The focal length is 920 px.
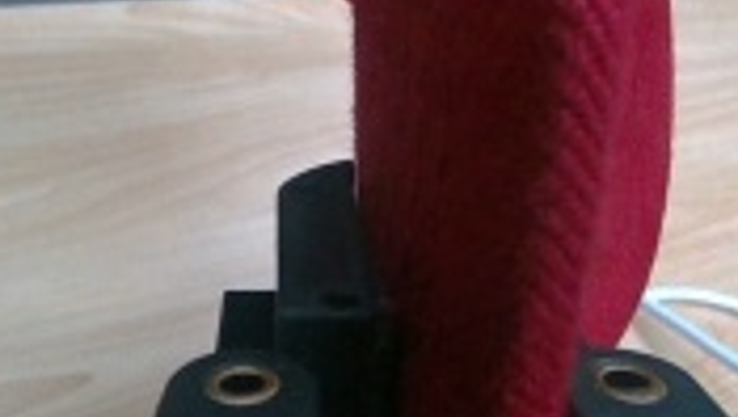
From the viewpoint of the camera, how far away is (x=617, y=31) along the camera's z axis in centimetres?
6.8

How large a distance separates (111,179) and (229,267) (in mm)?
59

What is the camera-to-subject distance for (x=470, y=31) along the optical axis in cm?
7.0

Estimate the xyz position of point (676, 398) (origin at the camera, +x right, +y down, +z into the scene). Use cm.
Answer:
(2.5, 1.6, 7.7)

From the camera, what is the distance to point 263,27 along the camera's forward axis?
44.5 centimetres

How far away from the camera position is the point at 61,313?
0.955ft

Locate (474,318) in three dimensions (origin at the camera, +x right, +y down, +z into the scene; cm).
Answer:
(0.8, 0.9, 7.6)

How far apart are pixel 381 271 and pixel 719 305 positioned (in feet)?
1.116

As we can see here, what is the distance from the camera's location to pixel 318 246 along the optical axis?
92mm

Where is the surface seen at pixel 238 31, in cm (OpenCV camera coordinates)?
(-6.3, -8.5, 43.6)

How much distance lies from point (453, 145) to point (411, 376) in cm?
2.2

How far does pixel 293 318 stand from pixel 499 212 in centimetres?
2.1

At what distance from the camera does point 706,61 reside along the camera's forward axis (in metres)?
0.562

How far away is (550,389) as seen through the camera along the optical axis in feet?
0.247

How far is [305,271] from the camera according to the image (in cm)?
8.8

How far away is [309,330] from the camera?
81 mm

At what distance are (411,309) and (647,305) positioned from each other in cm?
31.7
